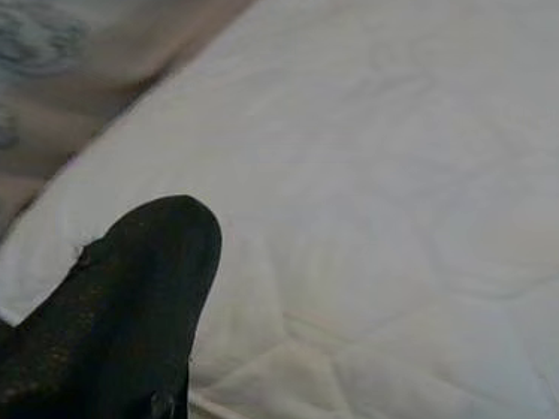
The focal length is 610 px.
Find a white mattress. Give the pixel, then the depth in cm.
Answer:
x=476, y=127, 44.6 centimeters
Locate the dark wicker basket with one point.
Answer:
Not found.
